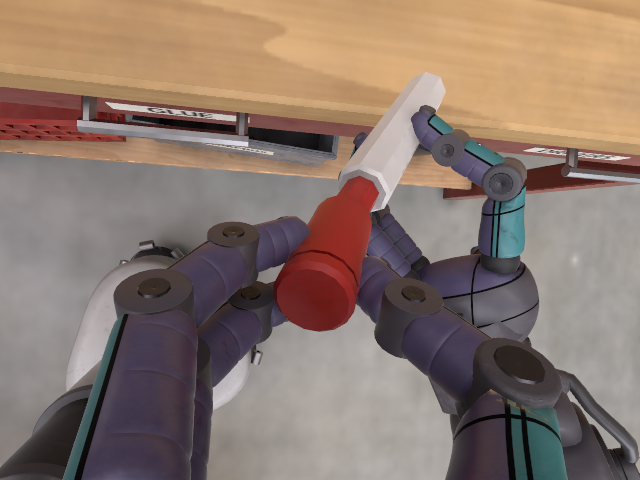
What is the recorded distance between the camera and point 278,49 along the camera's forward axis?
0.252m

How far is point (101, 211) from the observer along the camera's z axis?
106.5 centimetres

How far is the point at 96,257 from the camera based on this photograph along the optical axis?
106.9 cm

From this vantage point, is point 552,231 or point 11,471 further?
point 552,231

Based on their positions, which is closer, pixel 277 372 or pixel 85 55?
pixel 85 55

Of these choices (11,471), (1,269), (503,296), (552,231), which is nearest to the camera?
(503,296)

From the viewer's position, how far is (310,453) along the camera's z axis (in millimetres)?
1213

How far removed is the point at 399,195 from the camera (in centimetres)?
121.8

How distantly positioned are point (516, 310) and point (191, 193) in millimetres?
1071

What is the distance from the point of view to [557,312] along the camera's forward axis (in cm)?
134.6

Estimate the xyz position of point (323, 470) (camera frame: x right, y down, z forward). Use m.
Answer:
(0.011, 0.741, 1.223)

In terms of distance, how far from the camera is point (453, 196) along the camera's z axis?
117.6 centimetres

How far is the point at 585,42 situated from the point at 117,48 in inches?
13.19

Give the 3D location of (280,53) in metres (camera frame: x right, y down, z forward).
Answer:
(-0.026, -0.123, 0.252)

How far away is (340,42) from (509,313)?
0.677ft

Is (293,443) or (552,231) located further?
(552,231)

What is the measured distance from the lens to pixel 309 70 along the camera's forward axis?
256 mm

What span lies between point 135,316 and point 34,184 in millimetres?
1240

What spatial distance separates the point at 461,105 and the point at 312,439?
1194 mm

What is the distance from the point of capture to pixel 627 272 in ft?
4.557

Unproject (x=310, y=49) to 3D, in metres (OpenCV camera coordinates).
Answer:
(-0.006, -0.128, 0.255)

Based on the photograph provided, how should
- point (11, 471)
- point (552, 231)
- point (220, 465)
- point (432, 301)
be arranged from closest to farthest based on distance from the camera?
point (432, 301), point (11, 471), point (220, 465), point (552, 231)

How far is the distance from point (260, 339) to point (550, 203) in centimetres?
148.0
